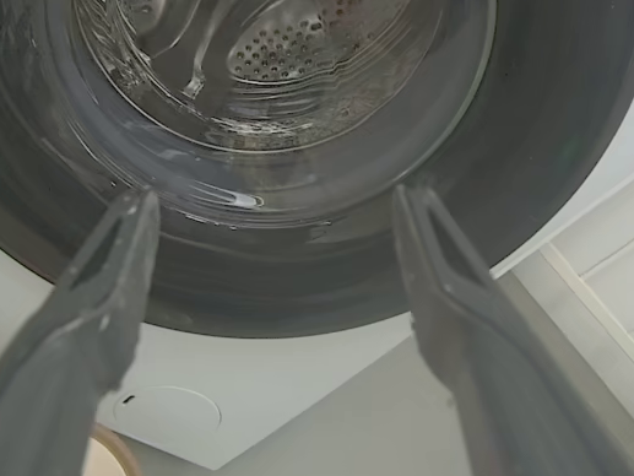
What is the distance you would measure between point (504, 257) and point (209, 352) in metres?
0.29

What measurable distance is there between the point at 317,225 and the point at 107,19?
0.23m

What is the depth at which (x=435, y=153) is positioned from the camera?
0.46m

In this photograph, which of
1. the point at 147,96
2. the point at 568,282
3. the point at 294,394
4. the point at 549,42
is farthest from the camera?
the point at 568,282

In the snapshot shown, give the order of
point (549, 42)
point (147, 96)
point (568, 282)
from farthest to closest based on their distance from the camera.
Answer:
1. point (568, 282)
2. point (147, 96)
3. point (549, 42)

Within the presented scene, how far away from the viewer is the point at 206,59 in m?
0.46

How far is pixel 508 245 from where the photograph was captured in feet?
1.56

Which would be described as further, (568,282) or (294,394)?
(568,282)

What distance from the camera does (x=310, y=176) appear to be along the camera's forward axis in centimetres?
52.0

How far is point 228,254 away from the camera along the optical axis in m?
0.48

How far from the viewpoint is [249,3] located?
16.90 inches

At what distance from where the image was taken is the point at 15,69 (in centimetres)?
39.1

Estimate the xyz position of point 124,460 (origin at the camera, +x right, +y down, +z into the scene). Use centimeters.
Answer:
(-16.5, 18.9, 52.5)

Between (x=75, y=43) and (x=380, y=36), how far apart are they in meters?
0.23

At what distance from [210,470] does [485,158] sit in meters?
0.52

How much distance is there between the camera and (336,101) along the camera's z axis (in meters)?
0.49

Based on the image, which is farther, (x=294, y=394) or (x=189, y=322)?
(x=294, y=394)

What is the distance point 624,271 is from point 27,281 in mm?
1793

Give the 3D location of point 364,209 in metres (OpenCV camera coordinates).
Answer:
(0.038, -0.024, 0.487)

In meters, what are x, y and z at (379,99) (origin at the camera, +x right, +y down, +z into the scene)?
(0.050, -0.112, 0.477)

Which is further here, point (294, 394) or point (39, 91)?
point (294, 394)

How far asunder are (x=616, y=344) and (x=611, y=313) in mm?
95

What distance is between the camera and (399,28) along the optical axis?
432mm
